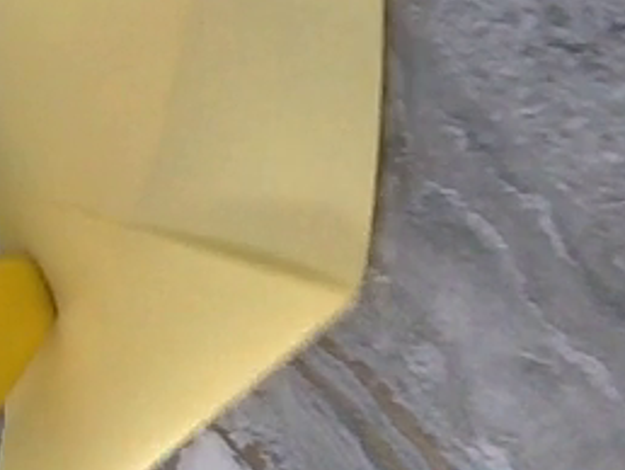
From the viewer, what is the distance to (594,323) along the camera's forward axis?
12.0 centimetres

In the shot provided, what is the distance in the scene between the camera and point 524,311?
126 mm

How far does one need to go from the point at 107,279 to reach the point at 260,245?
3.9cm

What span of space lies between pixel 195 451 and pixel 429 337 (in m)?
0.058

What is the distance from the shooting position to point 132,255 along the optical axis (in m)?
0.170

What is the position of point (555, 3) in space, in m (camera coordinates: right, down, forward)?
(0.029, -0.028, 0.115)

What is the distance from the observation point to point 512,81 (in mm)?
121

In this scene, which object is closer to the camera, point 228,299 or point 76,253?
point 228,299

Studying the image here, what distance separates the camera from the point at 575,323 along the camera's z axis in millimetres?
122

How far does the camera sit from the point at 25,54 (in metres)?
0.179

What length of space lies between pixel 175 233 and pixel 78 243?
0.089 ft

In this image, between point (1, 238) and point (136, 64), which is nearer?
point (136, 64)

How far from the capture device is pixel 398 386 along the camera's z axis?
14.1 centimetres

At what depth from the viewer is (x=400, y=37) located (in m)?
0.129

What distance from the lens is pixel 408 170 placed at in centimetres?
13.3

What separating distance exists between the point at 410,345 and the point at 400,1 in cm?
4.8

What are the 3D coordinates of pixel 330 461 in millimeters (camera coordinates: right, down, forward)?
(2, 35, 152)

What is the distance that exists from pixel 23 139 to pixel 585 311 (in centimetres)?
11.5

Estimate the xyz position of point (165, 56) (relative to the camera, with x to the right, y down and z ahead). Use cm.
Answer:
(-2.5, -3.0, 15.5)
